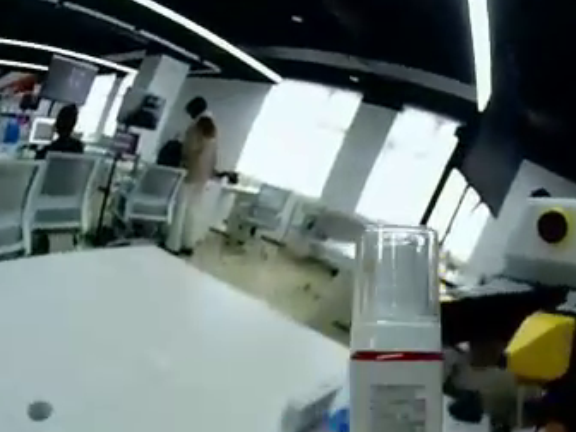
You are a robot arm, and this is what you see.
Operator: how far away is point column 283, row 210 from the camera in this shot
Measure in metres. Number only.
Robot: 4.87
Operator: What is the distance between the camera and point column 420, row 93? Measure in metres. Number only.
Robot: 4.56
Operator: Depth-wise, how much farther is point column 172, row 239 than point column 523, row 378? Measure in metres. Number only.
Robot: 3.48
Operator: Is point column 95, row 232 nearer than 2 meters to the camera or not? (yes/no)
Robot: no
